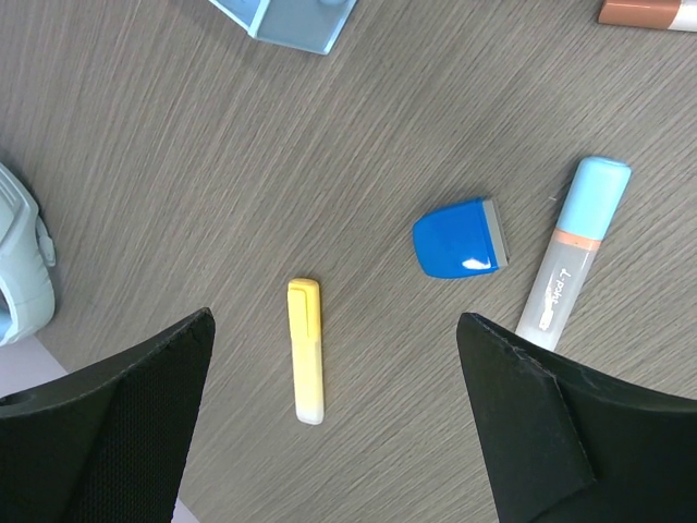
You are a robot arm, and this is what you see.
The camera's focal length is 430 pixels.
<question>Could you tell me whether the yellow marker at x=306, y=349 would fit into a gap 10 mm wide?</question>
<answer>No</answer>
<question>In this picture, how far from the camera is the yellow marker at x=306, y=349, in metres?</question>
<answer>About 0.316 m</answer>
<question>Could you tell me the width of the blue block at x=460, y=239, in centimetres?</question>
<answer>About 5.0 cm</answer>
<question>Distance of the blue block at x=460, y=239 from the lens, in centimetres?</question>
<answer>About 24.3 cm</answer>
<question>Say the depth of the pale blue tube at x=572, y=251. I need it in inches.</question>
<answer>About 8.9 in</answer>
